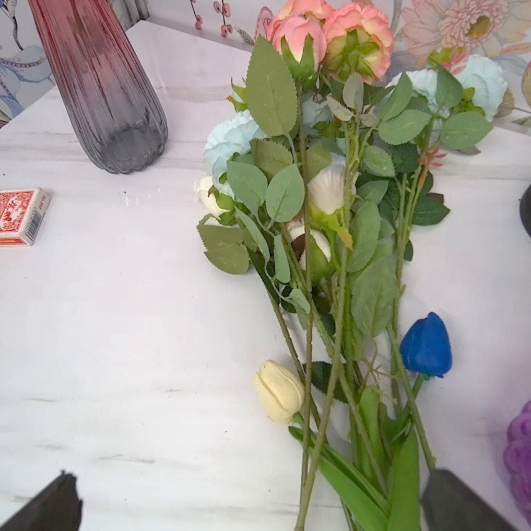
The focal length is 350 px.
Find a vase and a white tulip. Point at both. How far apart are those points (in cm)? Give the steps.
Vase: at (109, 98), depth ≈ 35.7 cm
White tulip: at (203, 184), depth ≈ 35.0 cm
Gap in the image plane ≈ 12.8 cm
Depth gap = 35.7 − 35.0 = 0.7 cm
Distance = √(gap in the image plane² + depth gap²) = √(12.8² + 0.7²) = 12.8 cm
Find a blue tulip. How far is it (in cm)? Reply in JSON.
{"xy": [426, 351], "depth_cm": 25.3}
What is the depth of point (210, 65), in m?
0.51
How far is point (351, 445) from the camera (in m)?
0.24
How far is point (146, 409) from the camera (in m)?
0.29
